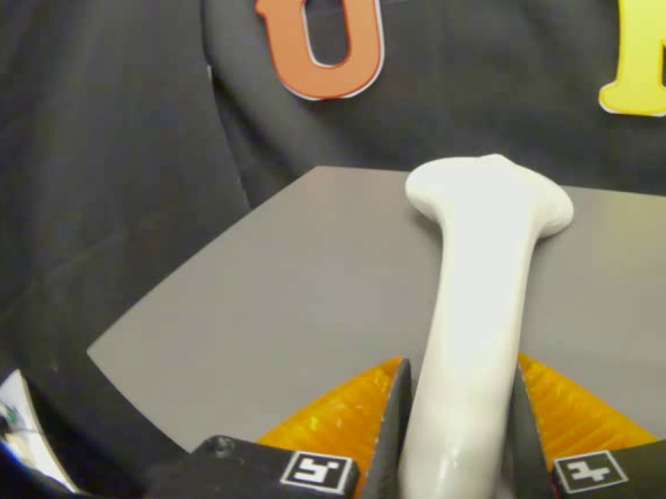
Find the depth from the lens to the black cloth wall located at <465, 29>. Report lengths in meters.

0.423m

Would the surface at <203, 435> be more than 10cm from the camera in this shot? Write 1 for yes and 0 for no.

1

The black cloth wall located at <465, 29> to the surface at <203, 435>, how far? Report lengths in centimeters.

59.3cm

